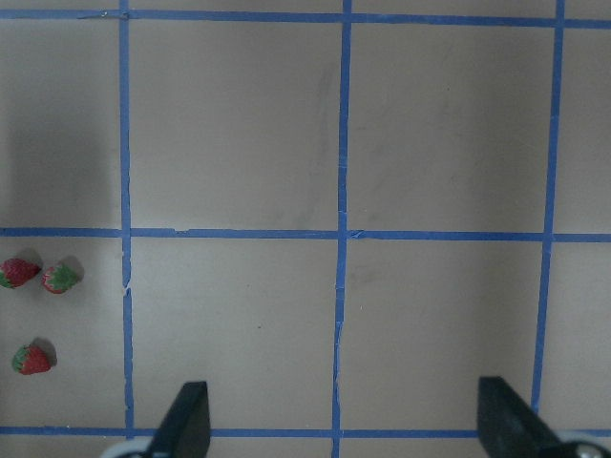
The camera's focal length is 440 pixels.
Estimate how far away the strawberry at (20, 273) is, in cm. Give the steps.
True span ≈ 2.8 cm
Edge pixels: (20, 260), (20, 285)
Span in the image = 285 − 260 = 25 px
Distance from the camera = focal length × true span / span in the image = 440 × 2.8 / 25 = 49.3 cm
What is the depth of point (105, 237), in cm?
50.0
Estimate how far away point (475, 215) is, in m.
0.51
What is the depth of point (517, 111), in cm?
49.5
